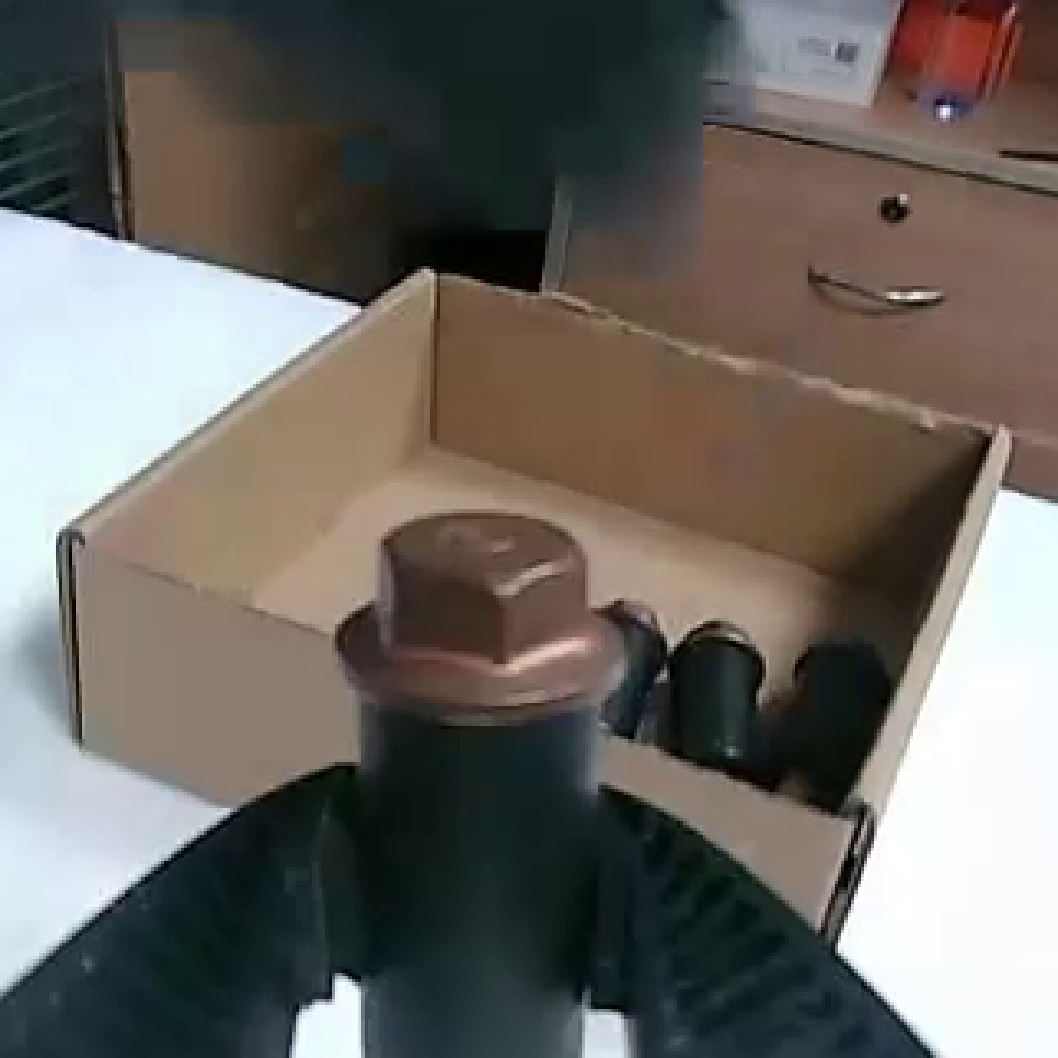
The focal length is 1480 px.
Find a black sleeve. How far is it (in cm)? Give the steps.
Pixel: (478, 944)
Edge pixels: (367, 941), (597, 927)
Apparent size = √((597 - 367)² + (941 - 927)²) = 230 px
Physical size ≈ 2.0 cm
Depth = focal length · physical size / apparent size = 1480 · 2.0 / 230 = 12.9 cm
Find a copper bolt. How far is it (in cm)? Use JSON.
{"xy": [484, 609], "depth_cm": 11.2}
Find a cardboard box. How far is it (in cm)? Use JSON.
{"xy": [234, 671], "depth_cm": 26.6}
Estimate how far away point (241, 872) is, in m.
0.116
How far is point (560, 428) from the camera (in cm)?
38.9
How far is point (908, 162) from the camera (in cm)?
108.3
